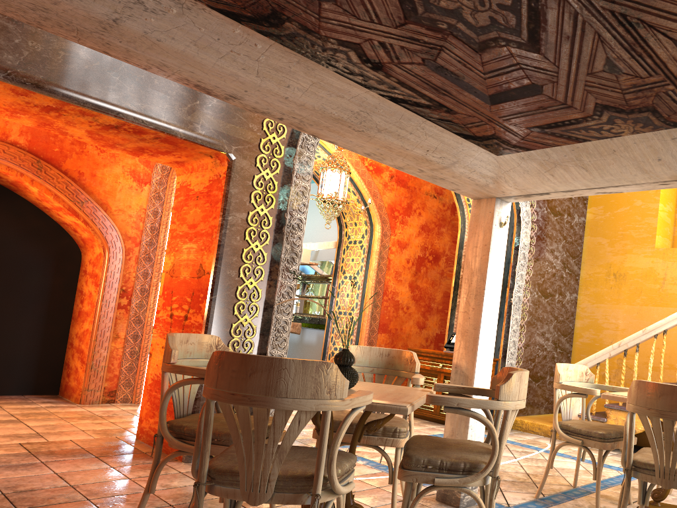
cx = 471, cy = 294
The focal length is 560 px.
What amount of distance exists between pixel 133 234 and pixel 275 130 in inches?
131

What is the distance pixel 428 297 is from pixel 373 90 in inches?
344

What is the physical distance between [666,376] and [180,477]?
682 cm

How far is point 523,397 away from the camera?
325cm

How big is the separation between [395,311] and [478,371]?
6622 mm

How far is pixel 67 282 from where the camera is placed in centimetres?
748

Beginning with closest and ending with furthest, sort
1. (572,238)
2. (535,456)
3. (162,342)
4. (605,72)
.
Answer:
(605,72)
(162,342)
(535,456)
(572,238)

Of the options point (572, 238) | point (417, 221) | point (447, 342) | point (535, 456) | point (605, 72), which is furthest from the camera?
point (417, 221)

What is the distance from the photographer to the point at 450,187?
437 cm

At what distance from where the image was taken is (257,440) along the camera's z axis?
2.40 metres

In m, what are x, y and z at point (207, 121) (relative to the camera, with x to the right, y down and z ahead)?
(-2.32, -1.49, 4.85)

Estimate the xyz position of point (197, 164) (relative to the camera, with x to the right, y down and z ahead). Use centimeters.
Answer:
(-267, -124, 538)

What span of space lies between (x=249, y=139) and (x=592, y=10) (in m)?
3.99

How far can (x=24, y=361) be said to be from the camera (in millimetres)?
7169

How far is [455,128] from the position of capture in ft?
11.1

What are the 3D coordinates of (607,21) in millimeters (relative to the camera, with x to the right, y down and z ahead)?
(483, -1021, 2108)

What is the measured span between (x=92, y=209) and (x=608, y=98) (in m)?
6.79

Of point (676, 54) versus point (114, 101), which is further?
point (114, 101)

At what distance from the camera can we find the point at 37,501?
142 inches

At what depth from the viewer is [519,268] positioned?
832 cm

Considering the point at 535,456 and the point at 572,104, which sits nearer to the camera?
the point at 572,104

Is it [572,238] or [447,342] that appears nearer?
[447,342]

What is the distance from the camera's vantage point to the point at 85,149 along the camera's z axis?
6879mm
